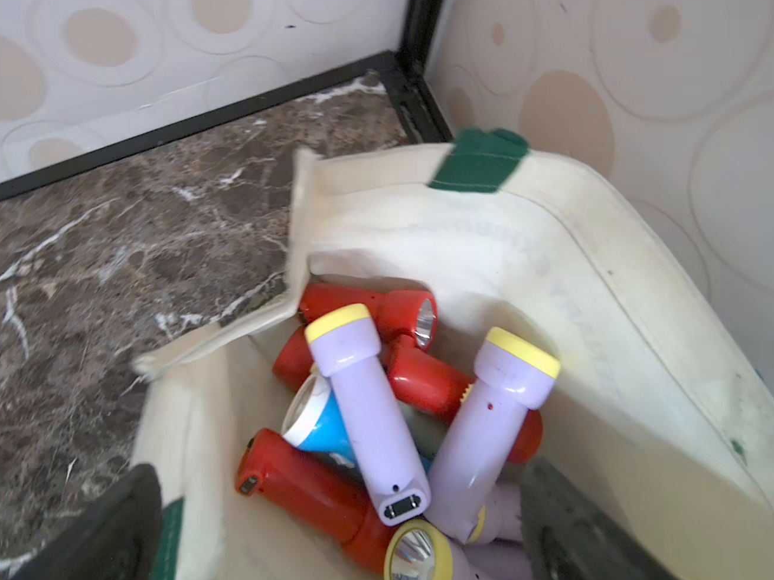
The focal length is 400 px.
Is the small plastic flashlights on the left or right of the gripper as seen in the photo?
Right, no doubt.
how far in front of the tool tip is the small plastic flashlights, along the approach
Roughly 121 mm ahead of the tips.
